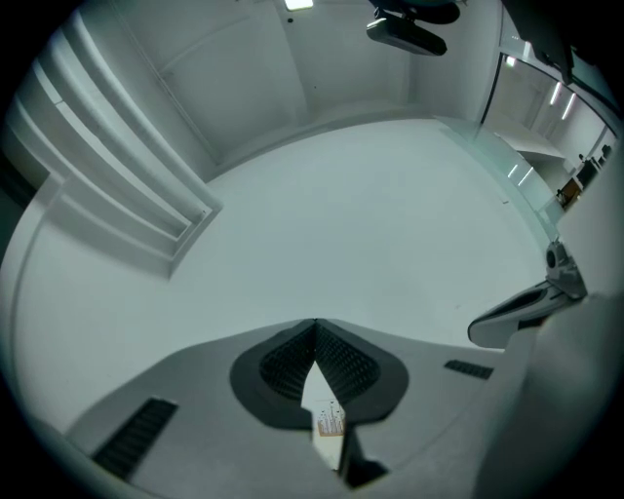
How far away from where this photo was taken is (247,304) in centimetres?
56.6

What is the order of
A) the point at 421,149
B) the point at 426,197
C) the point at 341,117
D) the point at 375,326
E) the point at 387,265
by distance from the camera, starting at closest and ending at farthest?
1. the point at 375,326
2. the point at 387,265
3. the point at 426,197
4. the point at 421,149
5. the point at 341,117

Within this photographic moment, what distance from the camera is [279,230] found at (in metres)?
0.68

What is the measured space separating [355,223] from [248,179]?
31.21 inches

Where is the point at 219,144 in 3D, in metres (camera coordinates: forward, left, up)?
(1.334, 1.071, 1.201)

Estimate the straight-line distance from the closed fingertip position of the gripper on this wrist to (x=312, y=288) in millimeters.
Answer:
440

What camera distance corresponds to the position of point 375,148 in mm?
785

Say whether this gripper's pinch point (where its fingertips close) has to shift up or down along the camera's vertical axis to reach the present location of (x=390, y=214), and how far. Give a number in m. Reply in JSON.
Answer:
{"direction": "up", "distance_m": 0.196}

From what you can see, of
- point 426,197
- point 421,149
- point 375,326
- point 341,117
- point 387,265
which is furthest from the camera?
point 341,117

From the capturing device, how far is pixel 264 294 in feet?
1.86

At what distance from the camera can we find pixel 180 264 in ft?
2.50

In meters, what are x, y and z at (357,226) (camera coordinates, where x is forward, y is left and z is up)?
(0.599, -0.190, 0.090)

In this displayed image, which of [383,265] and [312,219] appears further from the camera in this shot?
[312,219]

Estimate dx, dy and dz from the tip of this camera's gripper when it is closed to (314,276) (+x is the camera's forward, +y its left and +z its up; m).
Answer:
(0.446, -0.001, -0.056)

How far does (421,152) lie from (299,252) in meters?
0.97

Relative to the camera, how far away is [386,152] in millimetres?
751

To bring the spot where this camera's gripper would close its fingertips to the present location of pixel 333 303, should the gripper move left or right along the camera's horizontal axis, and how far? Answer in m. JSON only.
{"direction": "right", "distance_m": 0.069}

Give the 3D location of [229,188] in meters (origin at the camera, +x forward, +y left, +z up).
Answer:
(0.936, 0.593, 0.427)

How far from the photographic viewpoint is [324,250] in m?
0.59

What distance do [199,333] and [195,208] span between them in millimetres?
784

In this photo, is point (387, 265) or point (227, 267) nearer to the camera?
point (387, 265)

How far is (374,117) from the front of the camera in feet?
4.08

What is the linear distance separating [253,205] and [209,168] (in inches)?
43.82

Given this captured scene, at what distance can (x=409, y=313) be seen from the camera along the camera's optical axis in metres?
0.42

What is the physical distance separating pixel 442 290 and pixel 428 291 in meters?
0.06

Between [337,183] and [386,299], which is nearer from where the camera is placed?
[386,299]

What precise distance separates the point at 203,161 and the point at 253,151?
1.800ft
